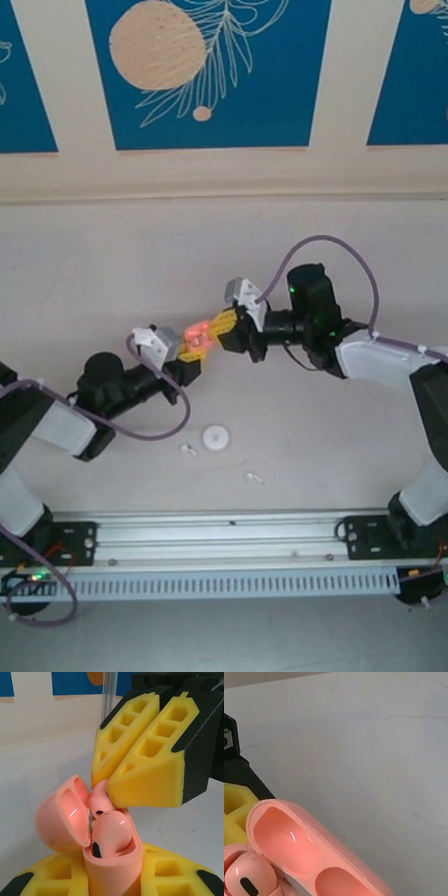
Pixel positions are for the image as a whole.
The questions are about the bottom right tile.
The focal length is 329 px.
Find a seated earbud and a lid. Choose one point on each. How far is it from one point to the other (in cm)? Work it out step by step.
Seated earbud: pixel (251, 883), depth ~ 9.8 cm
Lid: pixel (322, 860), depth ~ 10.1 cm
Difference in the image plane ~ 2.2 cm
Depth difference = 10.1 - 9.8 = 0.3 cm
Distance = sqrt(difference in the image plane**2 + depth difference**2) = sqrt(2.2**2 + 0.3**2) = 2.2 cm
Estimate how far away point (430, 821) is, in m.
0.315
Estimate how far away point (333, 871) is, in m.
0.100
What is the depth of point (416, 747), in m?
0.402
